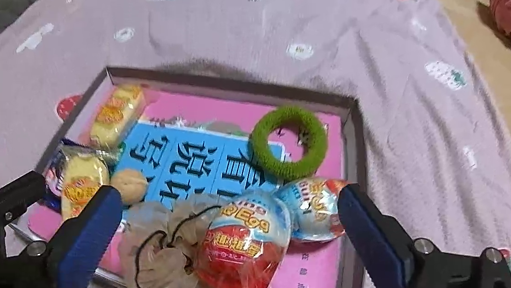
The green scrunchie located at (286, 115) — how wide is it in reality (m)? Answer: It measures about 0.072 meters.
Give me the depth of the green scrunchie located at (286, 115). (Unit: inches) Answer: That's 11.1 inches.
